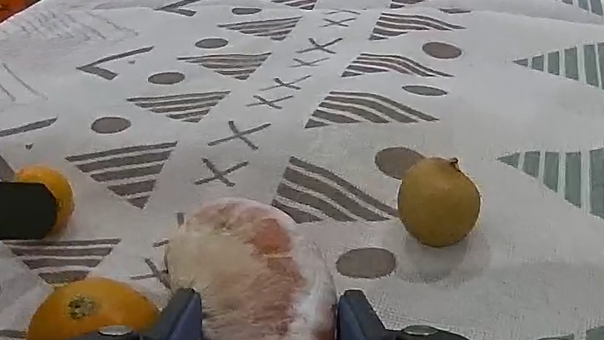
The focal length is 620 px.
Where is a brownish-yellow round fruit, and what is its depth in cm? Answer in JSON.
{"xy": [438, 200], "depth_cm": 17.6}
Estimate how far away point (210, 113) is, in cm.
25.5
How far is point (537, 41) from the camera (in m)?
0.276
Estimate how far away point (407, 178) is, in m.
0.185
